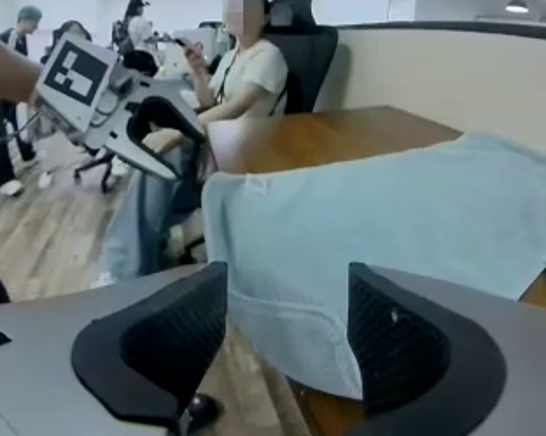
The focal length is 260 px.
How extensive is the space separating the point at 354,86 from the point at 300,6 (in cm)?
39.5

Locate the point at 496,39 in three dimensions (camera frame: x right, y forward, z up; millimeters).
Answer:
(494, 373, 348)

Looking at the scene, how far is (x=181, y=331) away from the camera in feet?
0.281

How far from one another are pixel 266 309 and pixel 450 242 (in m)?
0.202

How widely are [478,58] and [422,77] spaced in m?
0.181

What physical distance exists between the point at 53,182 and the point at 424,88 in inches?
89.14

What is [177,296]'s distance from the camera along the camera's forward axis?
8.4 cm

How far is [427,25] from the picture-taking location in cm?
52.7

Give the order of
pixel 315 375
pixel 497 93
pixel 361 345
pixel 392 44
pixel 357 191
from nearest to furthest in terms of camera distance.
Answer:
pixel 361 345 → pixel 315 375 → pixel 357 191 → pixel 497 93 → pixel 392 44

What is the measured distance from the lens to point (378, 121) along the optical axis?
622mm

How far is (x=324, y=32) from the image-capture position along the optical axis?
0.787m

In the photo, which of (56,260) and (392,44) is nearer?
(392,44)

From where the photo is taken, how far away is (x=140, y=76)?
10.18 inches

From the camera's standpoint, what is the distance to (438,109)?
0.591 metres

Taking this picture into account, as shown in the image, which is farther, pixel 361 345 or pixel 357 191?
pixel 357 191

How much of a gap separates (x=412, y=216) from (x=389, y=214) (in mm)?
28

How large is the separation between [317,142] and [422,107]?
0.393 metres

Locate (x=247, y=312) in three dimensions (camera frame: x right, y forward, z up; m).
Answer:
(-0.020, 0.220, -0.077)

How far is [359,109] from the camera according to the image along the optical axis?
71.9cm

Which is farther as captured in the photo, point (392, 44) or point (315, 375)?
point (392, 44)

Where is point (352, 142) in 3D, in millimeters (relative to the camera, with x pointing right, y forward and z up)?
(163, 505, 147)

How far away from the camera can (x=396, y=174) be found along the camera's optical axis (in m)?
0.388

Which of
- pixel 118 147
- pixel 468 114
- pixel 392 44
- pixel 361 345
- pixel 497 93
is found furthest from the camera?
pixel 392 44
